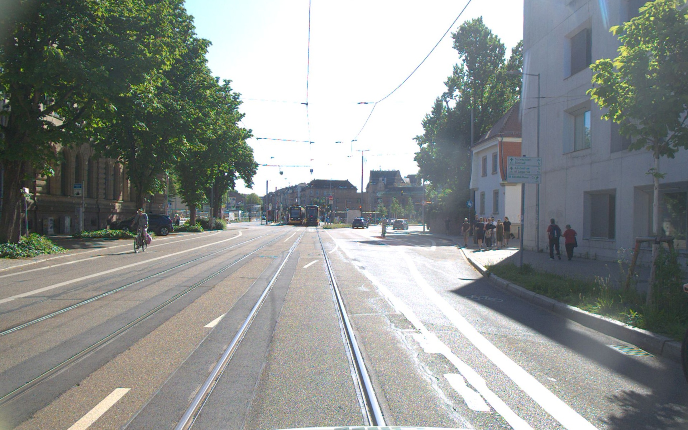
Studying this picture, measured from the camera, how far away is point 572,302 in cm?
1068

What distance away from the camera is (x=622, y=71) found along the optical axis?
9.16m

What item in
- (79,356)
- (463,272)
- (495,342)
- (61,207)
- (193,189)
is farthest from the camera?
(193,189)

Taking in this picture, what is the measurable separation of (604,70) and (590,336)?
4.41m

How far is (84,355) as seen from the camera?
6398 mm

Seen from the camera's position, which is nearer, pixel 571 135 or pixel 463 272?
pixel 463 272

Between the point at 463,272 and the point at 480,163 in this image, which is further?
the point at 480,163

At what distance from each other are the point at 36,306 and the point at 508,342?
763 cm

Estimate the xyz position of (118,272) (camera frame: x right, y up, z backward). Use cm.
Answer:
(-624, -157, -1564)

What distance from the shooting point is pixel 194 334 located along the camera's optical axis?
7483 millimetres

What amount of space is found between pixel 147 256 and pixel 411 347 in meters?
17.5

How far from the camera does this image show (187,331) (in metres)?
7.70

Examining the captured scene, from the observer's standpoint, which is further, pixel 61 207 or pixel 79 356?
pixel 61 207

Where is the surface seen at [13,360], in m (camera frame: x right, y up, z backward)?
(-3.53, -1.49, -6.08)

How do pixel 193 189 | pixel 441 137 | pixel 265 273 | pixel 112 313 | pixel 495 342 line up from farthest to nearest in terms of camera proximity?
pixel 441 137 > pixel 193 189 > pixel 265 273 > pixel 112 313 > pixel 495 342

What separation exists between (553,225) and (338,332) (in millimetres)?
17576

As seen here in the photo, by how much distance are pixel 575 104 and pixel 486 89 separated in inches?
1716

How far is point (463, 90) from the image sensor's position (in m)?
69.6

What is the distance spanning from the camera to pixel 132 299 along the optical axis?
10.7 meters

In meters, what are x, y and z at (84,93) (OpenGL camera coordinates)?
(-9.62, 4.07, -20.98)

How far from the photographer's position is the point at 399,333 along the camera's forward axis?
772 centimetres

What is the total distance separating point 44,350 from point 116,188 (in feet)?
151

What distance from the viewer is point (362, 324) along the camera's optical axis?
8.36m
